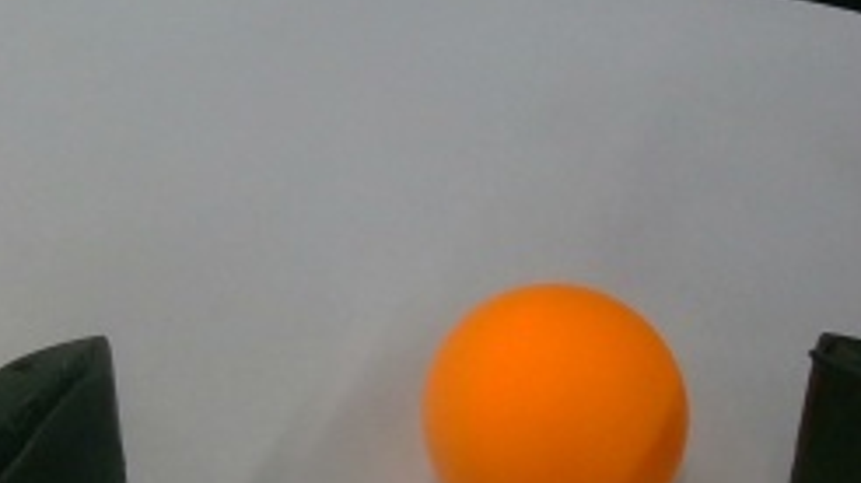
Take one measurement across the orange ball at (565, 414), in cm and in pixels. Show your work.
Physical span ≈ 3.8 cm
Endpoints: (425, 414), (687, 414)
Span in pixels = 687 − 425 = 262 px
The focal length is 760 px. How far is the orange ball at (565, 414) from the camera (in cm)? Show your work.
Depth = focal length × physical span ÷ span in pixels = 760 × 3.8 ÷ 262 = 11.0 cm
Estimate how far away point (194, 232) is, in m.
0.17
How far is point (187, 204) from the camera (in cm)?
18.0
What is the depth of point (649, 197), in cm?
18.6
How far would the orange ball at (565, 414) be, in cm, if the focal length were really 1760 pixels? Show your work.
Depth = focal length × physical span ÷ span in pixels = 1760 × 3.8 ÷ 262 = 25.5 cm
